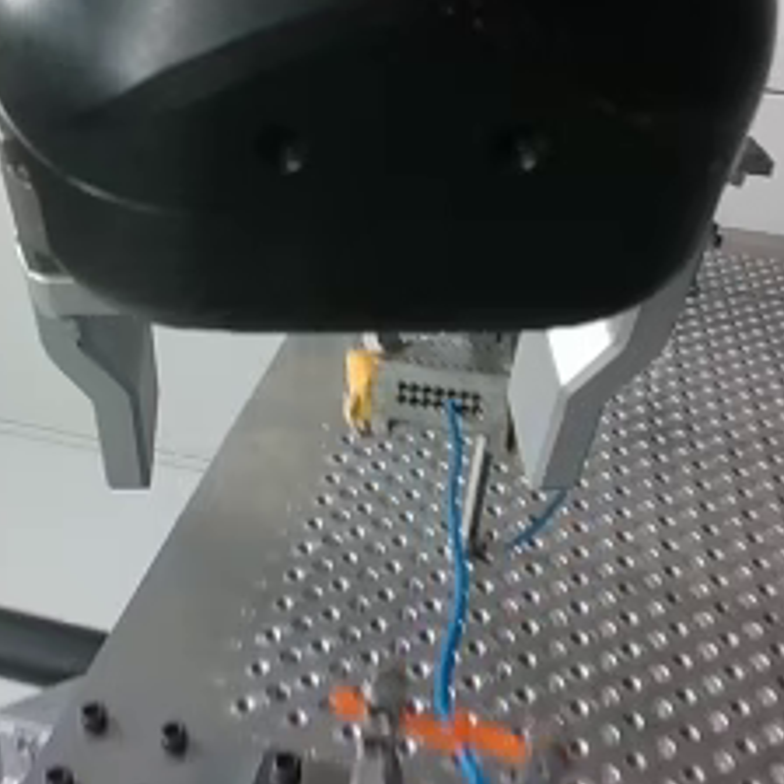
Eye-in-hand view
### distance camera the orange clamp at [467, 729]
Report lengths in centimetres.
about 39.3 cm

